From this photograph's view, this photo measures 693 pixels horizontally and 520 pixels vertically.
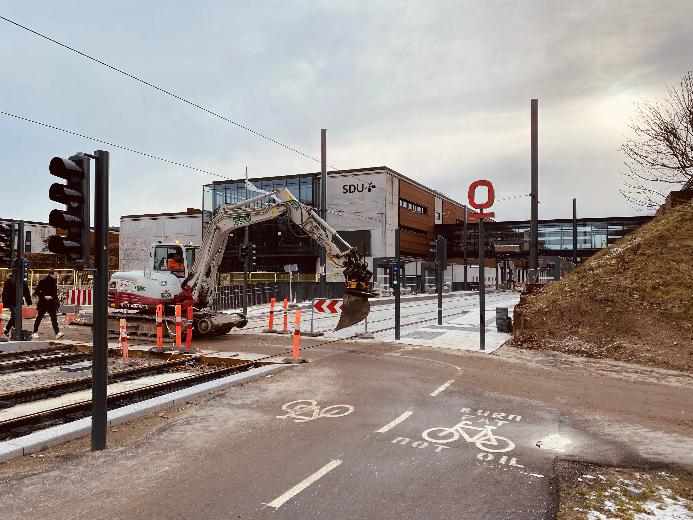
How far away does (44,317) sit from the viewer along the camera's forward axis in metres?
22.2

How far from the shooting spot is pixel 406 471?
483cm

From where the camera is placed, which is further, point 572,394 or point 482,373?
point 482,373

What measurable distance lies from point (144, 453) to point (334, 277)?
37553 mm

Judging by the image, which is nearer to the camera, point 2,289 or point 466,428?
point 466,428

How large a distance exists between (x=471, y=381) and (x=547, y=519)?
18.2 feet

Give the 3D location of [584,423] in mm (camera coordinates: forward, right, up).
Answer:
(6586, 3193, -2198)

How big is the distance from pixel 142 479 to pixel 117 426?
6.31ft

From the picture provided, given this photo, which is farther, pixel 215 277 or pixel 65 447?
pixel 215 277

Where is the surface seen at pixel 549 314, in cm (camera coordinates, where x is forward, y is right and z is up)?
(1509, 625, -168)

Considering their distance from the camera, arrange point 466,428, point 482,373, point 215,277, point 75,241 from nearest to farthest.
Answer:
point 75,241
point 466,428
point 482,373
point 215,277

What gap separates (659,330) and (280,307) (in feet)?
65.3

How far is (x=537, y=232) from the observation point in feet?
61.2

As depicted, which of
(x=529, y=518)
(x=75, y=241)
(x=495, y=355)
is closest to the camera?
(x=529, y=518)

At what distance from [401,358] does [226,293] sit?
17.2 meters

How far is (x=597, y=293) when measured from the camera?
14867mm

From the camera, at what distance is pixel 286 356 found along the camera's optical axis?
11.7 meters

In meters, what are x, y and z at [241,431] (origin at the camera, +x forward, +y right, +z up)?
(6.07, -1.30, -2.12)

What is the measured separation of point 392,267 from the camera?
16.1 meters

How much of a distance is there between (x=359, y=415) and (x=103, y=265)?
3826 millimetres

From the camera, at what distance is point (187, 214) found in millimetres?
60125

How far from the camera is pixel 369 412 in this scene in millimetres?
6965

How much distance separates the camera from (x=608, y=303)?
566 inches
